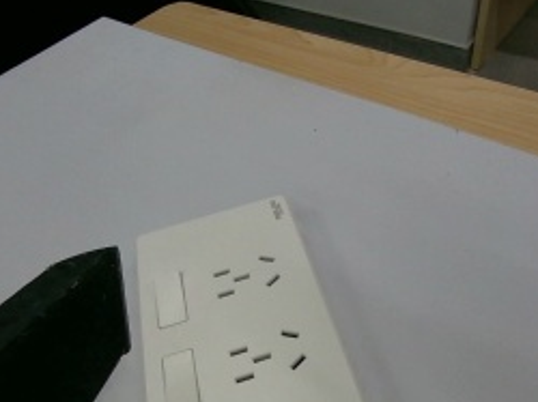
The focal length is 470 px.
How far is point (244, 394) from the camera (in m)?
0.188
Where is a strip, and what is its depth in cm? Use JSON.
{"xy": [248, 362], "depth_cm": 19.7}
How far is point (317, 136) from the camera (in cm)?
32.7
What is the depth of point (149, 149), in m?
0.340
